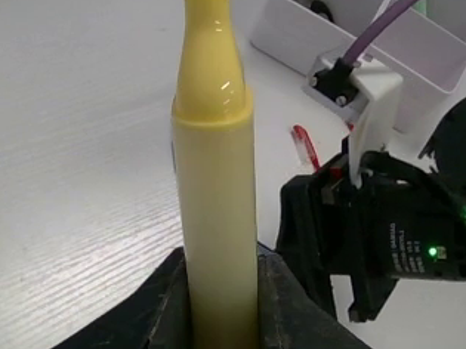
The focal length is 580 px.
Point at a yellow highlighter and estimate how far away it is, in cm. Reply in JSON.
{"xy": [212, 110], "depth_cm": 9.2}
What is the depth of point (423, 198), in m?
0.315
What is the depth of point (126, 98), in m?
0.484
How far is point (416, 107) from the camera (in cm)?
54.1
